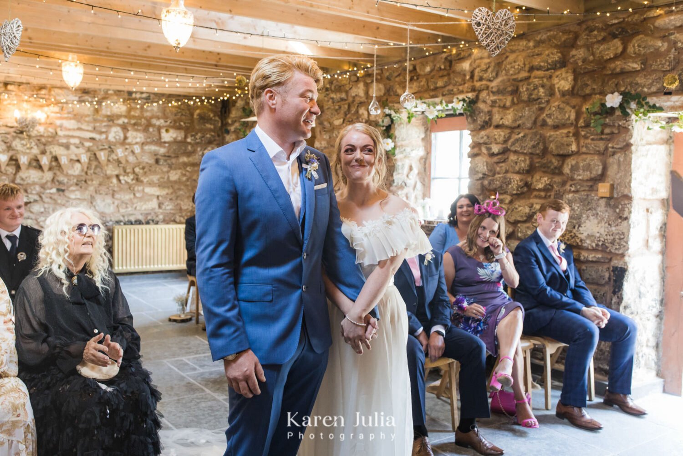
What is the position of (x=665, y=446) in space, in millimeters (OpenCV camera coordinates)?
(1727, 1165, 3143)

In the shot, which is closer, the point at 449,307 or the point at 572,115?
the point at 449,307

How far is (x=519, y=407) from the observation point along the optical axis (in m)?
3.43

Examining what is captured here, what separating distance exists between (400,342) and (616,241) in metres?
2.25

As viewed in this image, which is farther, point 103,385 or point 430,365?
point 430,365

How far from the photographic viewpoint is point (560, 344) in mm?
3707

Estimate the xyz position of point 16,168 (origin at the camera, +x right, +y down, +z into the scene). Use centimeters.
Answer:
(-421, -77, 762)

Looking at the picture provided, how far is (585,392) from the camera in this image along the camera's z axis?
3455 millimetres

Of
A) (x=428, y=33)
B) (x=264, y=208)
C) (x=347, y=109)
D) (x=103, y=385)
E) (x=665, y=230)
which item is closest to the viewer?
(x=264, y=208)

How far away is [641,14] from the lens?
3.69 metres

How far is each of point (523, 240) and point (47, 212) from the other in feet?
21.1

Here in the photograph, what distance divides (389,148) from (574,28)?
1.89m

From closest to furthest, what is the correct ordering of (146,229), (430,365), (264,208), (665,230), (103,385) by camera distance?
(264,208)
(103,385)
(430,365)
(665,230)
(146,229)

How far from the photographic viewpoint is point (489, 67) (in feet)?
15.2

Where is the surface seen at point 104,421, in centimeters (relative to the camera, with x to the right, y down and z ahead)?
(-91, 74, 225)

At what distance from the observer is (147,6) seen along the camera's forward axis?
174 inches

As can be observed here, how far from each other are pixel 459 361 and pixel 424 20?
8.98 ft

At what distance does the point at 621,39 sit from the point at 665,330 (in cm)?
200

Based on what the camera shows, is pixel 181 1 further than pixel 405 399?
Yes

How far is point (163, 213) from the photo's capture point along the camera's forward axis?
341 inches

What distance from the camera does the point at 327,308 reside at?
1.96 m

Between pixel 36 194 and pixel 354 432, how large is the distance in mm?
6978

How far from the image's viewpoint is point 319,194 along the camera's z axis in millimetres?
1887
